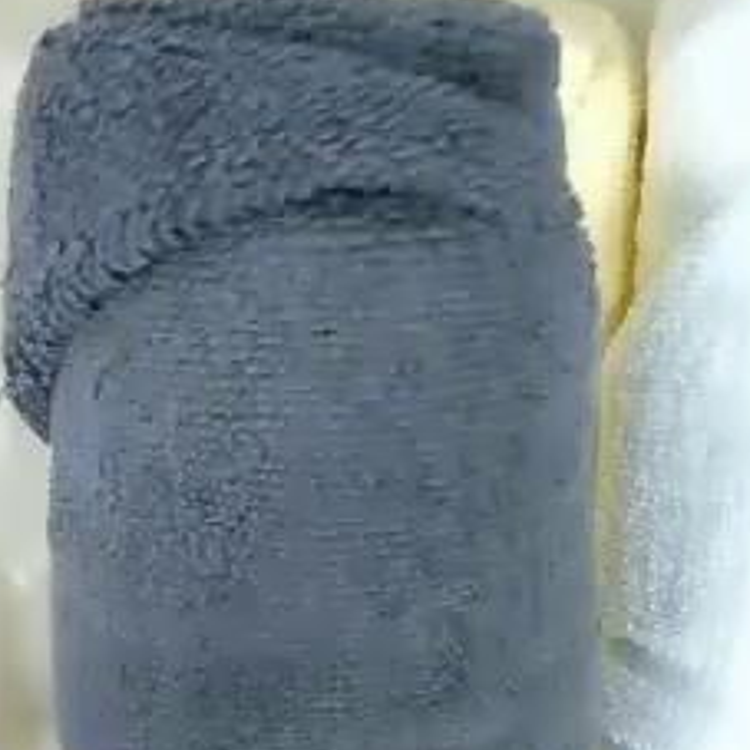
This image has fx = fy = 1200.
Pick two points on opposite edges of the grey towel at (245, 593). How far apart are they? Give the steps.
Real size ≈ 6.7 cm
Edge pixels: (54, 593), (593, 593)
Apparent size = 593 − 54 = 539 px
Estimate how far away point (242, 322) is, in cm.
12.7
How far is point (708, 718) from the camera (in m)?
0.183
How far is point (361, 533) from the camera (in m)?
0.133
